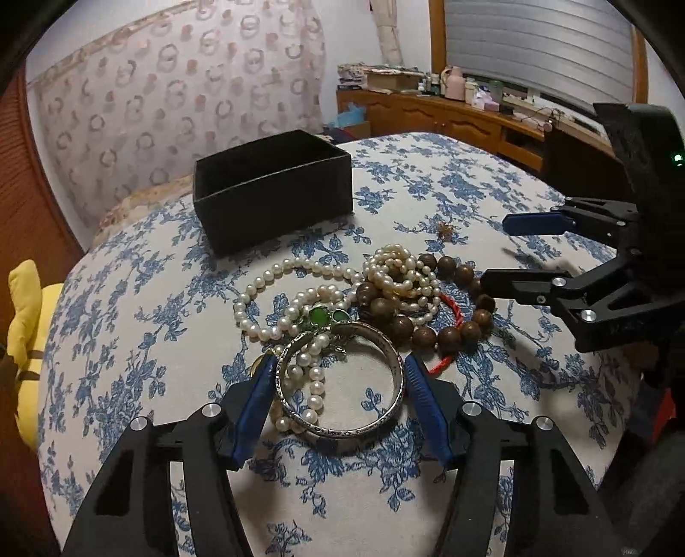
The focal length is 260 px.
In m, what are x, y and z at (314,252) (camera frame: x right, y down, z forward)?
(-0.021, -0.030, 0.199)

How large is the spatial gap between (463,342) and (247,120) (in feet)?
7.13

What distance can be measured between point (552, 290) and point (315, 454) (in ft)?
0.46

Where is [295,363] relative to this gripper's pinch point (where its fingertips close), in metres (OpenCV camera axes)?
(-0.024, 0.002, 0.002)

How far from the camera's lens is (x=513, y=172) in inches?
12.20

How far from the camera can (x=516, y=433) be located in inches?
2.41

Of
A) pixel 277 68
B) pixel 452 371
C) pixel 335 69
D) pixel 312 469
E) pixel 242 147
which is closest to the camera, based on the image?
pixel 312 469

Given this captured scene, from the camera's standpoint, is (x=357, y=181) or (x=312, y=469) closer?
(x=312, y=469)

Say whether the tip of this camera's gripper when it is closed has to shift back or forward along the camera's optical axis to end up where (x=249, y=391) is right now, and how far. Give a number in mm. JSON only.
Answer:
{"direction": "back", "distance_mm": 44}

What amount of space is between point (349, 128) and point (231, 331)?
191.3cm

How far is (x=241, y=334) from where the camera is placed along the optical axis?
6.04 inches

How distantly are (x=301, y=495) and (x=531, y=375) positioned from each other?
5.48 inches

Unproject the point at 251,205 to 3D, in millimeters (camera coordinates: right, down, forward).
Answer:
(-69, -65, 184)

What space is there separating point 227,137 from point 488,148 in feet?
5.90

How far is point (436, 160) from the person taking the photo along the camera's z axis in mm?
326

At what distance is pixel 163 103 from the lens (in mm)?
1182

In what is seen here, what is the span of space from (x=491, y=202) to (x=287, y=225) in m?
0.22

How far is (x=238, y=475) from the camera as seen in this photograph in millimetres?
97

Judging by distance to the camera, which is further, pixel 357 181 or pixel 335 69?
pixel 335 69

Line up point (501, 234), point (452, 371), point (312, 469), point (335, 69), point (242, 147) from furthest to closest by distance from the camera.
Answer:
1. point (335, 69)
2. point (242, 147)
3. point (501, 234)
4. point (452, 371)
5. point (312, 469)

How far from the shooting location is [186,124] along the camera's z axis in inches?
54.67

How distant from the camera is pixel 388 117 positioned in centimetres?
152.4

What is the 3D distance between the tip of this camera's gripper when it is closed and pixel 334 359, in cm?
1.0

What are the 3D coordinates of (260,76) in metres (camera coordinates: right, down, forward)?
(-0.619, -1.625, 1.433)

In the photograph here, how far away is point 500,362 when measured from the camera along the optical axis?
0.13 meters

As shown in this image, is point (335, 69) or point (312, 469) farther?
point (335, 69)

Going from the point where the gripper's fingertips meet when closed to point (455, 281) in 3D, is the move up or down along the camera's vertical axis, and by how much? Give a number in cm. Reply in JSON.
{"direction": "up", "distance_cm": 4.1}
